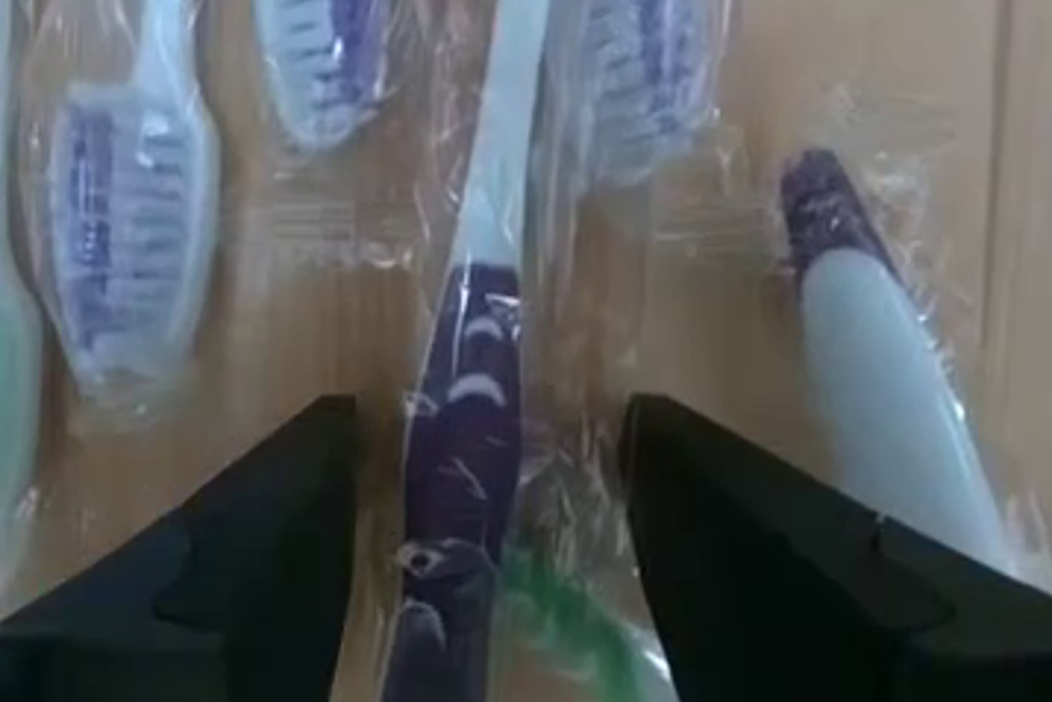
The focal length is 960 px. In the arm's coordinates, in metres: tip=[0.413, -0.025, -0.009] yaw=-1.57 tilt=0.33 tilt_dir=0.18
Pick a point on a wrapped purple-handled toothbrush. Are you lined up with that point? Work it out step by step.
Wrapped purple-handled toothbrush: at (459, 395)
Spot straight below the gripper: (508, 436)
Offset right in the image ≈ -0.005 m
Offset up in the image ≈ 0.008 m
Image right, in the arm's axes = (cos(yaw), sin(yaw)) = (cos(-1.57), sin(-1.57)) = (0.001, -1.000)
Image up, in the arm's axes = (-sin(yaw), cos(yaw)) = (1.000, 0.001)
Move = offset right * image right + offset up * image up = -0.005 * (0.001, -1.000) + 0.008 * (1.000, 0.001) = (0.008, 0.005) m
New position = tip + move = (0.413, -0.025) + (0.008, 0.005) = (0.421, -0.020) m
Length of the move = sqrt(0.008^2 + 0.005^2) = 0.009 m
Lined up (within 0.02 m)? 0.009 < 0.02, so yes
